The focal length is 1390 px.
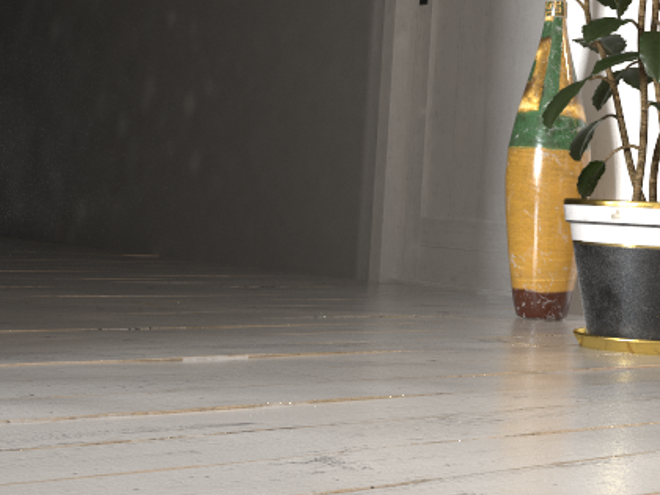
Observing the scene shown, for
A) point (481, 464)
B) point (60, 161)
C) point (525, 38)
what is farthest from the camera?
point (60, 161)

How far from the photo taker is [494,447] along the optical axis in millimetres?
1588

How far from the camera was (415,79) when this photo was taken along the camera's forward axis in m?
4.82

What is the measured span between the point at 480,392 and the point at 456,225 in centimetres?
259

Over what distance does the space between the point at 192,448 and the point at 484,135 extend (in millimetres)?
3119

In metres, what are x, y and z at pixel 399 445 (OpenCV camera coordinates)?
(0.08, 0.22, 1.58)

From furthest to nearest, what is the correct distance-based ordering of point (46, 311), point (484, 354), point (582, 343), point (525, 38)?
point (525, 38), point (46, 311), point (582, 343), point (484, 354)

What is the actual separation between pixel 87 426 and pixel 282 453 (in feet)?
0.84

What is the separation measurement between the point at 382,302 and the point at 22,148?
3.85m

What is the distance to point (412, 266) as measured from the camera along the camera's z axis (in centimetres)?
480

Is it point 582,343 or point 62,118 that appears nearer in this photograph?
point 582,343

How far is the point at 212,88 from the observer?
18.8 ft

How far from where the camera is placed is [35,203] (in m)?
7.07

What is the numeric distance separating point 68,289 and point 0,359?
159 cm

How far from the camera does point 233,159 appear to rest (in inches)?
219

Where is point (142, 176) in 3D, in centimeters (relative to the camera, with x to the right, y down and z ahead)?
(-81, -31, 618)

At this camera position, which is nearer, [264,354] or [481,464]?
[481,464]

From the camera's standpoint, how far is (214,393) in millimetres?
1927

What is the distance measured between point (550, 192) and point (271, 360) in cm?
121

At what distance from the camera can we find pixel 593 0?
362 cm

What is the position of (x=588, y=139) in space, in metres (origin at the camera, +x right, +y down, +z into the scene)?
(0.57, -0.23, 3.01)

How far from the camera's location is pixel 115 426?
1652 millimetres

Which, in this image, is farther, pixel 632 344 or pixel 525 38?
pixel 525 38
